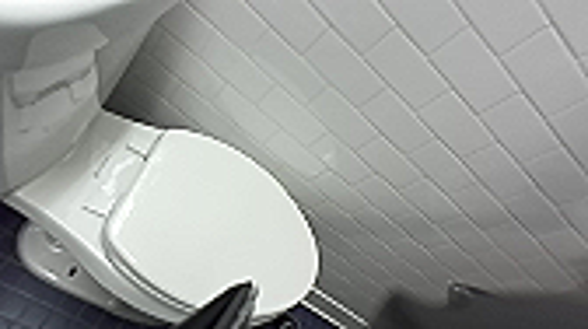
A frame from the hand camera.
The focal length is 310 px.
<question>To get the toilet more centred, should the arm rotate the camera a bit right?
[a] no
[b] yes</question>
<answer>a</answer>
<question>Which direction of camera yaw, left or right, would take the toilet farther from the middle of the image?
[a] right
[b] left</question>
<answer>a</answer>
